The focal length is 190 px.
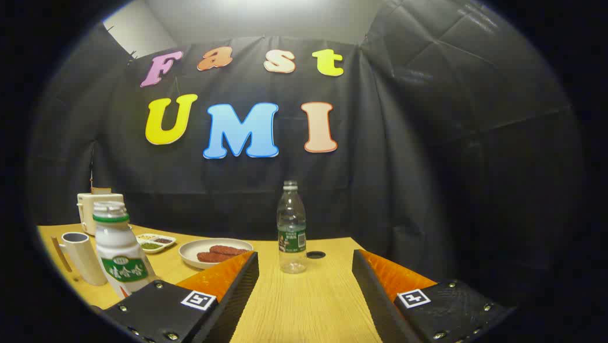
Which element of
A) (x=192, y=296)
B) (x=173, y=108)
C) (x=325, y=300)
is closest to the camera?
(x=192, y=296)

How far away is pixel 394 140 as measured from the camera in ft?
2.439

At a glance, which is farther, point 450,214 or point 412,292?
point 450,214

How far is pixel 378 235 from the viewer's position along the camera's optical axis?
28.14 inches

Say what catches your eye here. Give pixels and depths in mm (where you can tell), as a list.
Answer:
- green band [111, 219]
- green label [292, 228]: 365 mm

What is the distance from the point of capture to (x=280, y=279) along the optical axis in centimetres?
31.0

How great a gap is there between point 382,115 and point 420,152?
0.265m

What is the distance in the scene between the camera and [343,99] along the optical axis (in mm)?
798

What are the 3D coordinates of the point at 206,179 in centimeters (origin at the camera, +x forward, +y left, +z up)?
(67.7, 38.2, -3.1)

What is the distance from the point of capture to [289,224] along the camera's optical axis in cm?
36.6

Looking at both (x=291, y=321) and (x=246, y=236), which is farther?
(x=246, y=236)

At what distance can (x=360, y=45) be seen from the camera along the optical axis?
0.875 meters

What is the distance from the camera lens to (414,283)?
2.97 inches

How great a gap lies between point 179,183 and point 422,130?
0.998m

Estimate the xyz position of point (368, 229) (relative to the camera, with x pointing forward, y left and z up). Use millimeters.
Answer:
(728, -270, -273)

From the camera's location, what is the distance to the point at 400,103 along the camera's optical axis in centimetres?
72.2

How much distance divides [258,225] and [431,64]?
0.993 m

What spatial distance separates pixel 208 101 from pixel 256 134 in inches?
11.54
